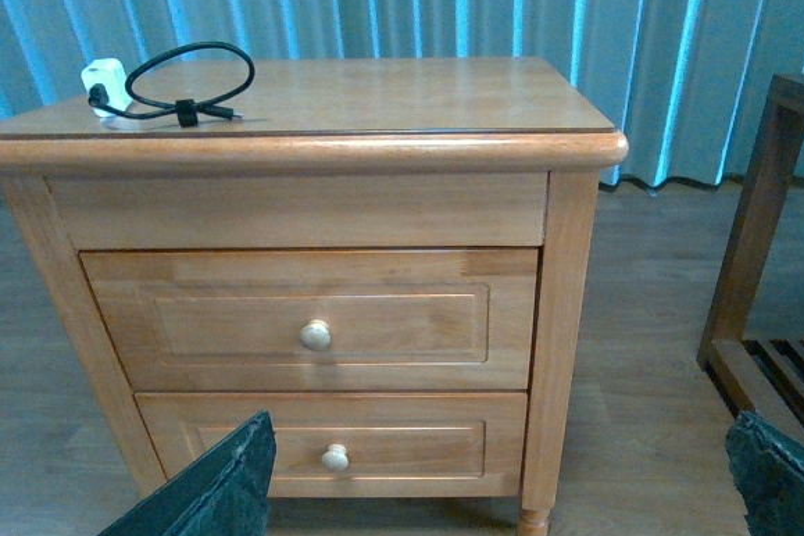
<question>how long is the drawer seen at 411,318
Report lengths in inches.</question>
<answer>14.2</answer>
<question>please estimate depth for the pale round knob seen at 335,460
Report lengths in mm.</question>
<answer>530</answer>
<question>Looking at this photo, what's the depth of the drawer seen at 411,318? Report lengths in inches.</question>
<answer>18.2</answer>
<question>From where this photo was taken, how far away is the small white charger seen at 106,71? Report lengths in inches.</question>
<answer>16.3</answer>
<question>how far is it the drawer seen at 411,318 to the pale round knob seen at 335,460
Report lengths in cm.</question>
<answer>17.2</answer>
